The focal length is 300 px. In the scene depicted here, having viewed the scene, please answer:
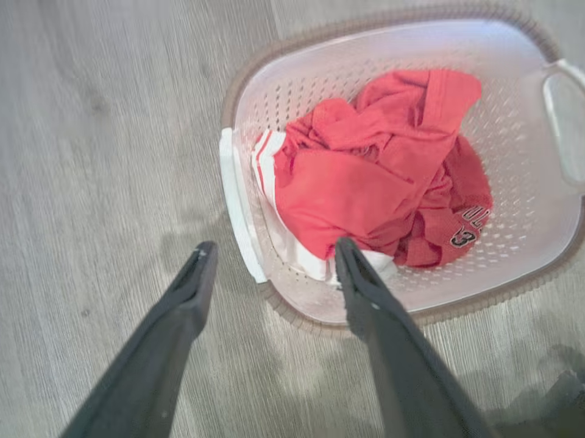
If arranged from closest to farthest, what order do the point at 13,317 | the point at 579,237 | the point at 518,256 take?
the point at 579,237 → the point at 518,256 → the point at 13,317

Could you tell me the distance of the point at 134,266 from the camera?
35.3cm

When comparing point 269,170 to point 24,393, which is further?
point 24,393

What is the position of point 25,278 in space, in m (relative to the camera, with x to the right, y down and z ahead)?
(-0.321, 0.073, 0.341)

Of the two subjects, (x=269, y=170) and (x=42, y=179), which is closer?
(x=269, y=170)

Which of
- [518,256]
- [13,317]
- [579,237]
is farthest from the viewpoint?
[13,317]

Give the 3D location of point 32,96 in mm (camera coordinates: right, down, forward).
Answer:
(-324, -153, 346)

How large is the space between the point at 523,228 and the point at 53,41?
0.576 meters

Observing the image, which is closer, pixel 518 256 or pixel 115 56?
pixel 518 256

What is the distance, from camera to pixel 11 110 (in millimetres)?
345

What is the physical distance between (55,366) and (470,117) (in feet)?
1.841

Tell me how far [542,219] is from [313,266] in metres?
0.219

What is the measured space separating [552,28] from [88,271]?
28.00 inches

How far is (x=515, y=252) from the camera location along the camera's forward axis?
0.896 ft

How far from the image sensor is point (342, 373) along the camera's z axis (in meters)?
0.379

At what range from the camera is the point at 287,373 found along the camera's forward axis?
37.3cm

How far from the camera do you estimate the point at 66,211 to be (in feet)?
1.137

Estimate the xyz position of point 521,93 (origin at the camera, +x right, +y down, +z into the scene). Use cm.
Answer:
(21.1, -11.5, 26.8)

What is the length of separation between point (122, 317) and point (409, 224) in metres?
0.350

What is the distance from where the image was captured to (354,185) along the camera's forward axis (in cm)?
30.4

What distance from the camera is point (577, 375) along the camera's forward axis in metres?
0.407

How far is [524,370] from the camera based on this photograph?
0.401 metres

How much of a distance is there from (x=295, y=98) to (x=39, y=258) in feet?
1.158
